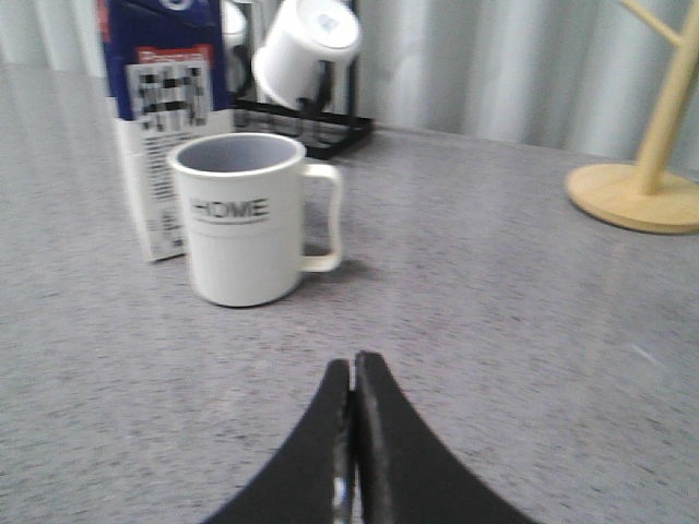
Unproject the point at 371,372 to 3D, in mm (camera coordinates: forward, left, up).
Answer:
(103, -5, -24)

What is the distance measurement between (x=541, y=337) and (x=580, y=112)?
41.6cm

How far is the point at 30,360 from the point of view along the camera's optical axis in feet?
1.03

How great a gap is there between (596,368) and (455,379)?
8.2 centimetres

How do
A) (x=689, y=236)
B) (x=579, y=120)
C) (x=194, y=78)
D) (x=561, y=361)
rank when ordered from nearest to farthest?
(x=561, y=361), (x=194, y=78), (x=689, y=236), (x=579, y=120)

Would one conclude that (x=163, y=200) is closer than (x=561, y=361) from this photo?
No

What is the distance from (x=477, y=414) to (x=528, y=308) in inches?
4.19

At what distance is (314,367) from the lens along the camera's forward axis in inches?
12.15

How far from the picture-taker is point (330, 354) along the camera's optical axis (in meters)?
0.32

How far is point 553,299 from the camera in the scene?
36.7cm

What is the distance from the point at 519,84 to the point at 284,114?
1.009ft

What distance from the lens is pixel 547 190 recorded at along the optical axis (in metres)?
0.53

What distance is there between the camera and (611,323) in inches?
13.56

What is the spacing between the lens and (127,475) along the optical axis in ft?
0.81

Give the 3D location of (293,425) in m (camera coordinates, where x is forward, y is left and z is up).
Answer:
(0.272, 0.027, -0.089)

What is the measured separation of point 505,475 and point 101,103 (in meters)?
0.79

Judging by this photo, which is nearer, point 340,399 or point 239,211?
point 340,399

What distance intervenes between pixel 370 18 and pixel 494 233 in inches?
15.28

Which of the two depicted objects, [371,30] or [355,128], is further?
[371,30]

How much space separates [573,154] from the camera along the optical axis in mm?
620

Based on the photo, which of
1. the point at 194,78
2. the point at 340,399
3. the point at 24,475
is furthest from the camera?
the point at 194,78

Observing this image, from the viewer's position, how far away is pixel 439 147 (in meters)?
0.64

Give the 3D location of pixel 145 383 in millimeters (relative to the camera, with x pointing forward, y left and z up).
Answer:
(298, 110, -74)
